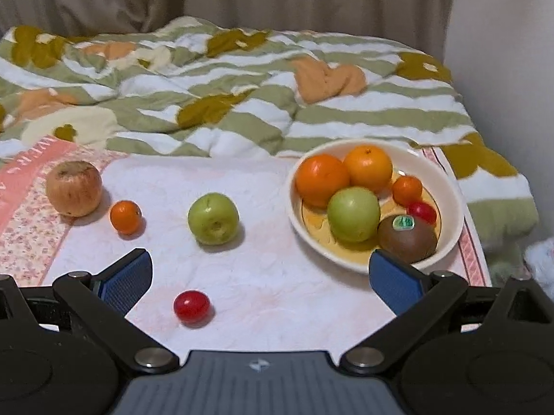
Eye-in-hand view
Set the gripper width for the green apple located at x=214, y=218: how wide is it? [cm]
around 5.1 cm
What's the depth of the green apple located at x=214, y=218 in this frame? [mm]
around 350 mm
